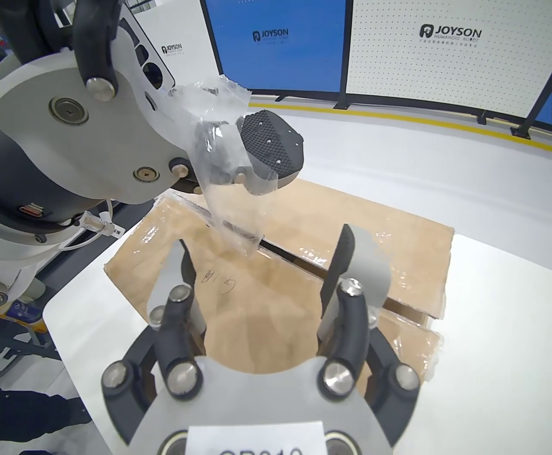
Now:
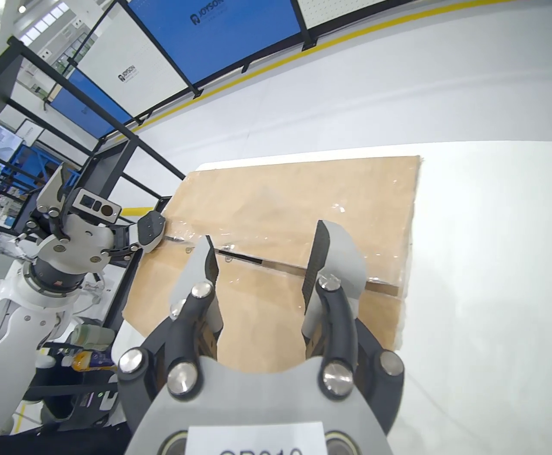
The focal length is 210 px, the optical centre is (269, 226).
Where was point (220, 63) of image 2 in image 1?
[260, 83]
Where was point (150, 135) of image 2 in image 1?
hidden
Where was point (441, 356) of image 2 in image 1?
hidden
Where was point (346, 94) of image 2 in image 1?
[357, 158]
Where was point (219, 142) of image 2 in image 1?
hidden
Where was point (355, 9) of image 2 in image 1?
[390, 95]
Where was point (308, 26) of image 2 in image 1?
[347, 91]
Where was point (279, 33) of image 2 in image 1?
[321, 84]
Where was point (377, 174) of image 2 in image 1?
[419, 228]
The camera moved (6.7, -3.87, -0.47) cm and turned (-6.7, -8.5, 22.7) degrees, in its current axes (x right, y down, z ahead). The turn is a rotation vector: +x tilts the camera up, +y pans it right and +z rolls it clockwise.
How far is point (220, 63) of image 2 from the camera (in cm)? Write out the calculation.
In image 1: (260, 83)
Lens distortion: too large to triangulate
Estimated depth ≈ 221.6 cm
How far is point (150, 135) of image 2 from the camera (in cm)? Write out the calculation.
In image 1: hidden, so can't triangulate
Estimated depth ≈ 268.4 cm
